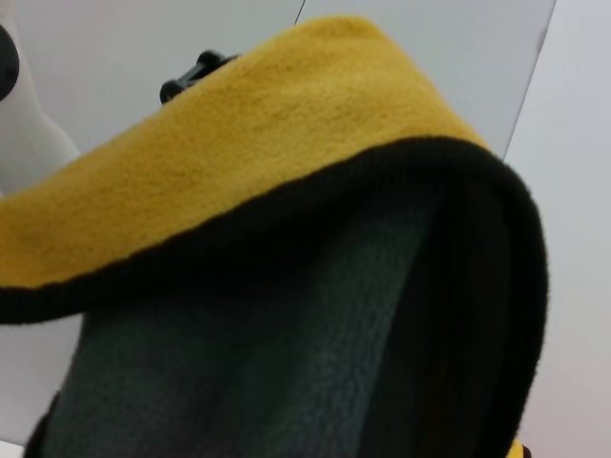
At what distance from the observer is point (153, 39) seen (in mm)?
683

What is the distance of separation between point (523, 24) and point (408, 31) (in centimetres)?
23.8

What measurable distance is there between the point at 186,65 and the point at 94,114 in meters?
0.123

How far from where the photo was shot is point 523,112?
3.034 feet

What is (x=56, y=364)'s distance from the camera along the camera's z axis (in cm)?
64.1

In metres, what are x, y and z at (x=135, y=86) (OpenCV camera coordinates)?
(-0.205, -0.168, 0.676)

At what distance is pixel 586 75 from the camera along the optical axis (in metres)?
0.841

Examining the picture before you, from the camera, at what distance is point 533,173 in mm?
837

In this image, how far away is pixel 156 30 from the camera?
2.244ft

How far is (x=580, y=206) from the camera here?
730 millimetres

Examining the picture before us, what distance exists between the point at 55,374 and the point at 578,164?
27.15 inches

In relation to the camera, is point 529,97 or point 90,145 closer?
point 90,145

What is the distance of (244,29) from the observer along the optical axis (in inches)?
28.75

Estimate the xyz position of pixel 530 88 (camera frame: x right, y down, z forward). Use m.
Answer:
(0.352, -0.230, 0.940)

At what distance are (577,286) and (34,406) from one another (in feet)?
2.042

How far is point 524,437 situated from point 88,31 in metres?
0.669

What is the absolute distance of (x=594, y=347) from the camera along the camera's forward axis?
0.624m

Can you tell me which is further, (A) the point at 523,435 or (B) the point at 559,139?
(B) the point at 559,139

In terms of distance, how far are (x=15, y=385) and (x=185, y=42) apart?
0.433m

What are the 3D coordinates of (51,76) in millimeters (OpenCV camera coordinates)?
(-286, -169, 639)
